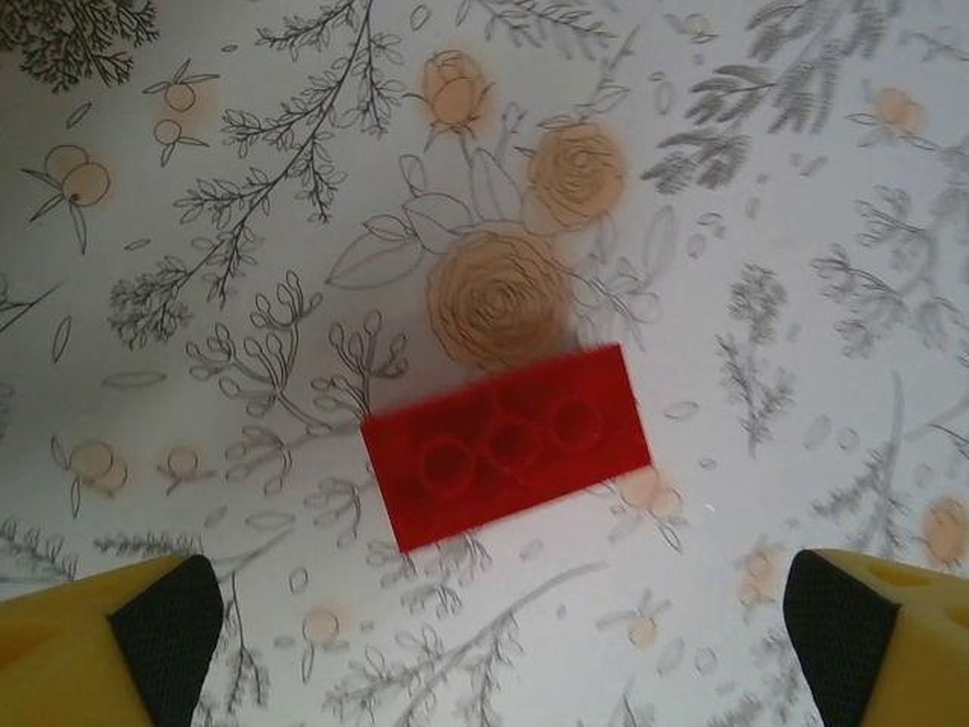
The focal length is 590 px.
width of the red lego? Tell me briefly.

That'd be about 3.2 centimetres.

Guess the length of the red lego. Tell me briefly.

It's about 6.3 centimetres long.

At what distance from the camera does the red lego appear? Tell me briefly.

I'd say 13.7 centimetres.

